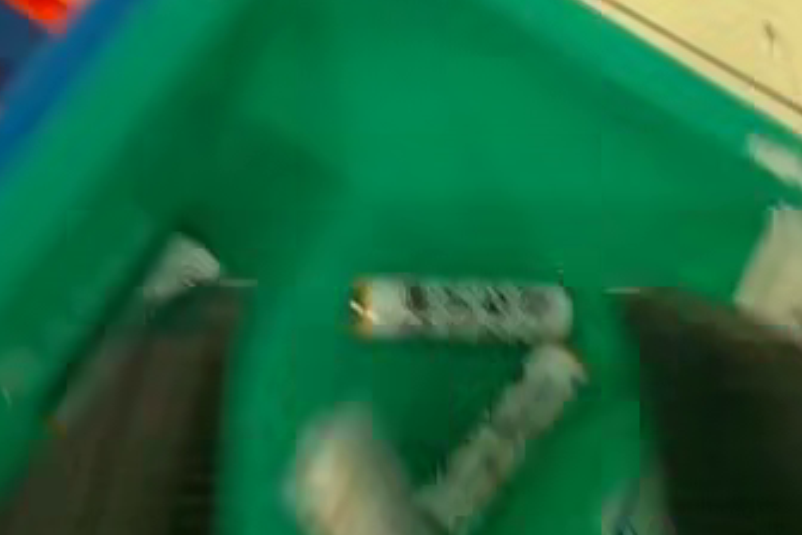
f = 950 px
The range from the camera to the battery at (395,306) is 20.5 cm.
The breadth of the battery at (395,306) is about 1.3 cm.
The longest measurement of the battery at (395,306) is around 4.8 cm.
